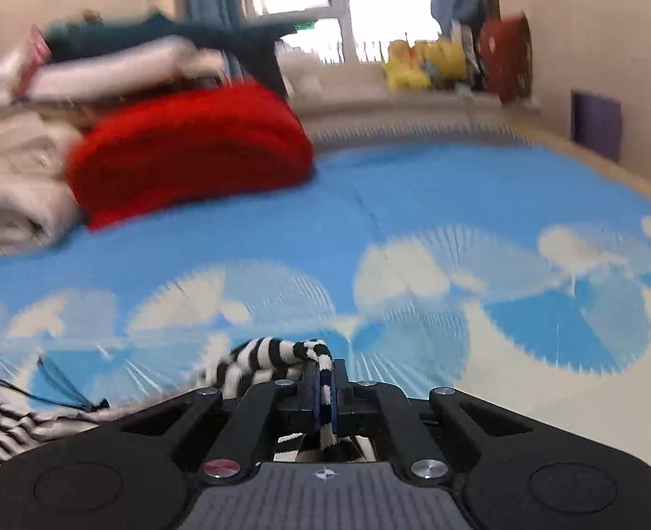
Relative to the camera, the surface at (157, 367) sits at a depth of 364 millimeters.
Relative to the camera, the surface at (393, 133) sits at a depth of 1181 millimeters.
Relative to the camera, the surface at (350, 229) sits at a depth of 607 millimeters.
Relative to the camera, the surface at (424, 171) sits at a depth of 836 millimeters.
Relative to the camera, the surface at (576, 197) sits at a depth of 653 millimeters.
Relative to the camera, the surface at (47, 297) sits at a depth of 529 millimeters.
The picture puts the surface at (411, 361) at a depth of 344 millimeters.
